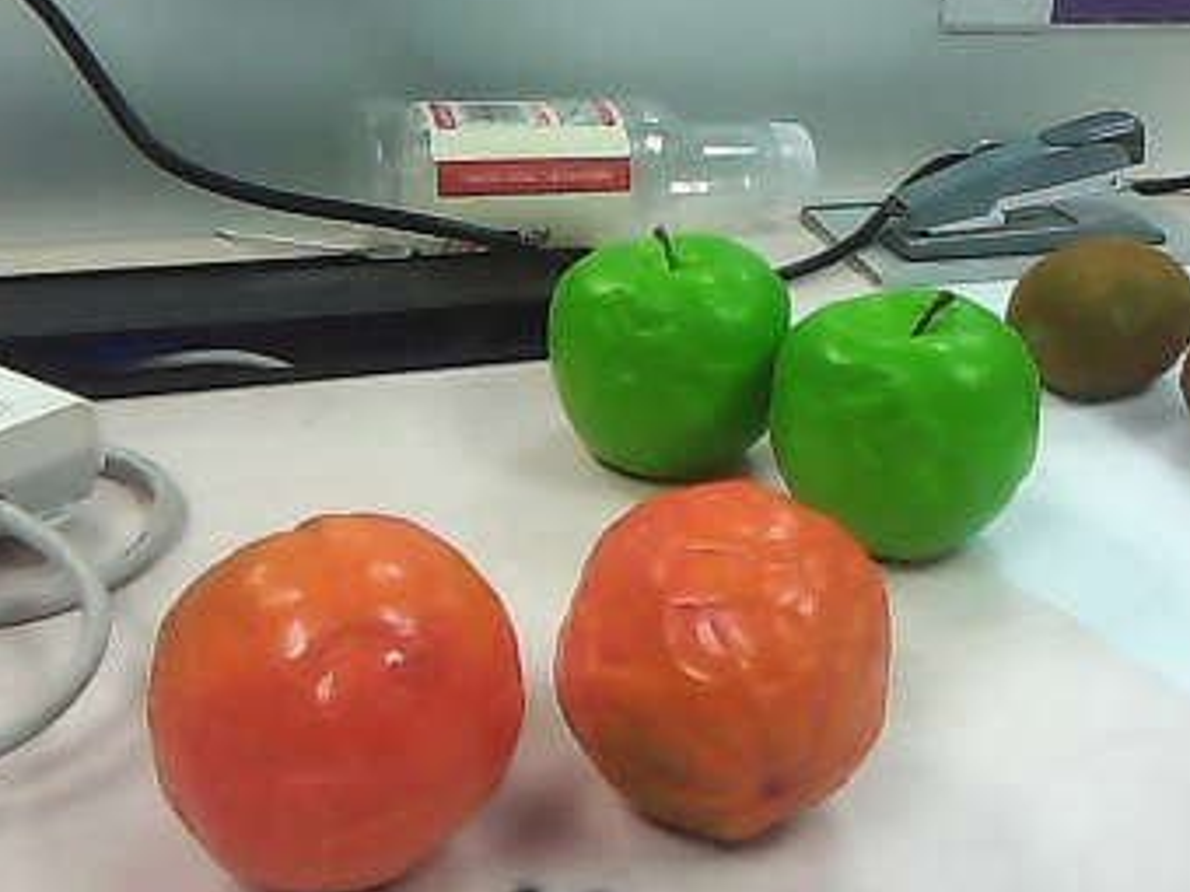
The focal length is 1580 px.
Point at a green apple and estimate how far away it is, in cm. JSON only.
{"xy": [908, 393], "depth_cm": 44.4}
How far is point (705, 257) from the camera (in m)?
0.505
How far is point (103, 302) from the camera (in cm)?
58.2
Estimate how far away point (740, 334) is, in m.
0.483
